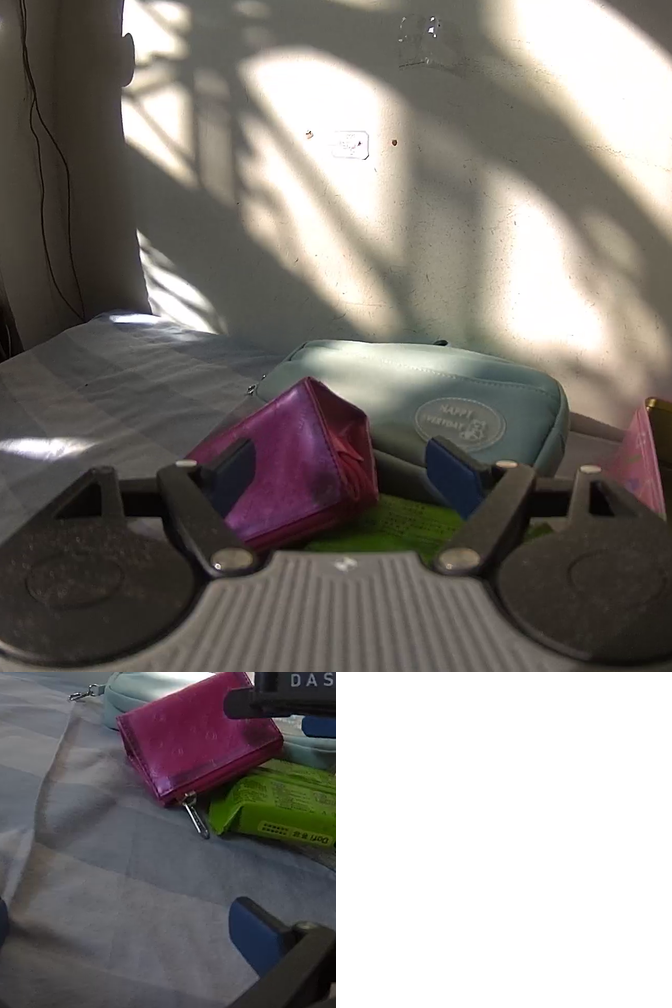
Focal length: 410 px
Where along the depth axis is the teal pouch at (142, 685), counting from the camera, in centimetres?
Answer:
34.0
does pixel (244, 987) exceed 40 centimetres in distance from the camera
Answer:
No.
Let me know the depth of the green wipes pack at (285, 806). Use centimetres.
Answer:
26.2
Depth comparison between pixel (73, 905) and the magenta wallet at (197, 736): which is farther?
Answer:
magenta wallet at (197, 736)
How much distance lies between the magenta wallet at (197, 736) and the teal pouch at (142, 685), point to point, in centimetres?
Answer:
10.8
Give me the range from the camera to pixel (114, 881). Use centimetres.
Answer:
19.7
How much extra distance from the camera does pixel (76, 753) have compared with pixel (193, 913), in centimetres?
Answer:
8.2
